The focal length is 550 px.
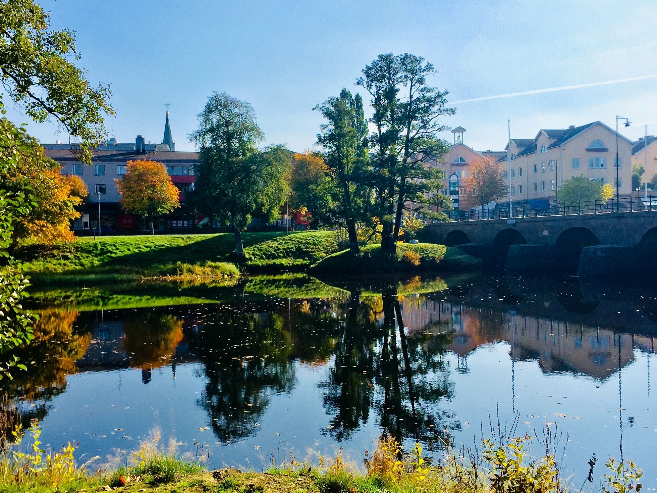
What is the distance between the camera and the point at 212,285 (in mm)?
39132

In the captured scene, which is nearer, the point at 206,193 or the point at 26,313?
the point at 26,313

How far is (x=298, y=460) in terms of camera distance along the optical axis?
9135 millimetres

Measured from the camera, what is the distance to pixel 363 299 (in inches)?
1188

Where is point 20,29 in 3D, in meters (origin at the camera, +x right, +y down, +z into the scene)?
(-8.27, -5.82, 14.73)

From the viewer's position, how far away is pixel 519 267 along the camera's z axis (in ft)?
155

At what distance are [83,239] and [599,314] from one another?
144ft

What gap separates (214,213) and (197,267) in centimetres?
559

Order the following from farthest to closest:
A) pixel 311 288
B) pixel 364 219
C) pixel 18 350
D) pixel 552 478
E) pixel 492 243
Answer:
pixel 492 243 > pixel 364 219 > pixel 311 288 > pixel 18 350 > pixel 552 478

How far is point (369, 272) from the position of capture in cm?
4848

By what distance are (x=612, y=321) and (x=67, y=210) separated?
38.3 m

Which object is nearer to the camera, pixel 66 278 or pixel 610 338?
pixel 610 338

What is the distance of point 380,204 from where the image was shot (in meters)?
46.3

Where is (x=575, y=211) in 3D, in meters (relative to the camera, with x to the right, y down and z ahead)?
(23.09, -3.24, 51.08)

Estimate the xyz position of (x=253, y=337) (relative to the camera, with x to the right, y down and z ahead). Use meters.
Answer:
(-2.68, 3.25, 19.64)

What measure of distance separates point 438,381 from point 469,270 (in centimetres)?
3785

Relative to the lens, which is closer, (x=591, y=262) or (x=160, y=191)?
(x=591, y=262)

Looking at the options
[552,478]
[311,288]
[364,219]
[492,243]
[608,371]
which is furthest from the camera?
[492,243]

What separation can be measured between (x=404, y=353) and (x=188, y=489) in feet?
35.0

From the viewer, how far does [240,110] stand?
47.7m

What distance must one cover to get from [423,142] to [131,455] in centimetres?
3973

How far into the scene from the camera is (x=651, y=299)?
87.9 feet

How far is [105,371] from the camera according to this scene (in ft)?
50.0
